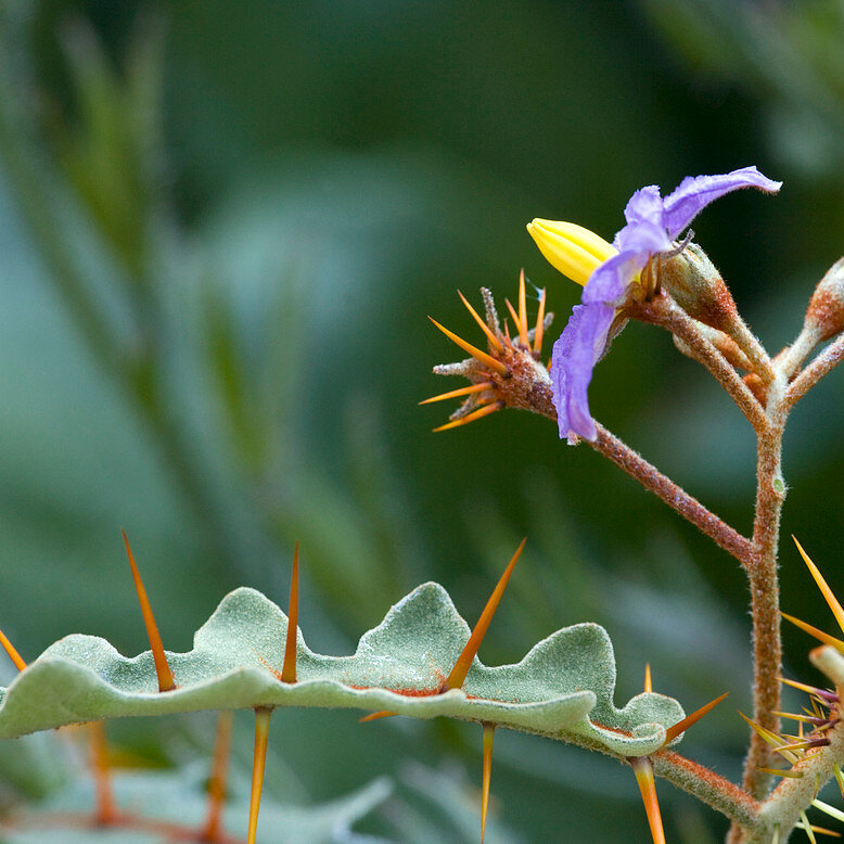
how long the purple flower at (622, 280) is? 2.5 centimetres
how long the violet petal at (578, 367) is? 1.1 centimetres
